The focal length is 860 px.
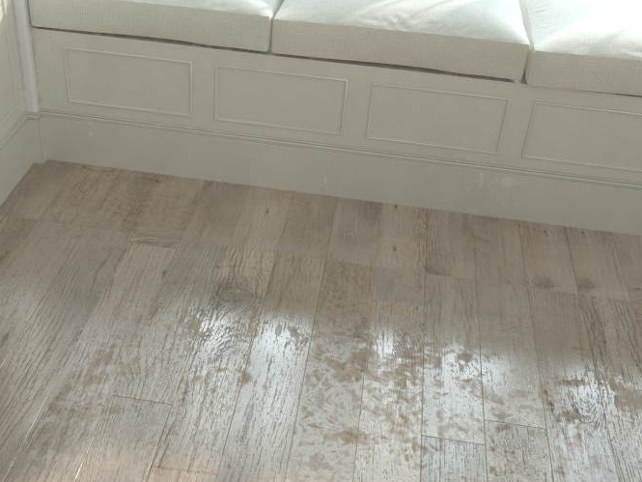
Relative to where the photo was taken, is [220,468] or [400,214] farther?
[400,214]

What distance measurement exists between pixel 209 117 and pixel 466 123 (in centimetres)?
84

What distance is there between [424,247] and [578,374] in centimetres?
64

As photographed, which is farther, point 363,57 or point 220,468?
point 363,57

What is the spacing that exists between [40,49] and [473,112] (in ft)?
4.64

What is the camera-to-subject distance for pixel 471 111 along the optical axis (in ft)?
8.86

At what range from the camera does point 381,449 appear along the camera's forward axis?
2.04m

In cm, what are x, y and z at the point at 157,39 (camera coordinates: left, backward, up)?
(52, -270, 65)

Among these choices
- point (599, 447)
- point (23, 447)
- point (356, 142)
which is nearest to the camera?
point (23, 447)

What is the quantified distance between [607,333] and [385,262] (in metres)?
0.67

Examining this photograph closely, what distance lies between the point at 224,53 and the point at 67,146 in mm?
687

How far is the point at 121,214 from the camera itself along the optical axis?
2.74 metres

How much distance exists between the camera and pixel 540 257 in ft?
8.98

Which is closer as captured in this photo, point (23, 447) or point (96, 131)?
point (23, 447)

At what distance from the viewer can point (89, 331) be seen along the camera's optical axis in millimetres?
2283

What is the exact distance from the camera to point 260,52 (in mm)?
2672

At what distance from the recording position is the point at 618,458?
82.2 inches

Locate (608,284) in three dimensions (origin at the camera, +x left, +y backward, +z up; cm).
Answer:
(-87, -265, -13)

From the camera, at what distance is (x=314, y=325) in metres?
2.38

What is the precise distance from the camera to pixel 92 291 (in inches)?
95.3

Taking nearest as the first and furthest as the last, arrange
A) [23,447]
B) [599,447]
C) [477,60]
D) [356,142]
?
[23,447] → [599,447] → [477,60] → [356,142]

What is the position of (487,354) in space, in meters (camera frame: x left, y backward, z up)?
(-0.45, -2.35, -0.30)

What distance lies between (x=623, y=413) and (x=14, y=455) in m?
1.48
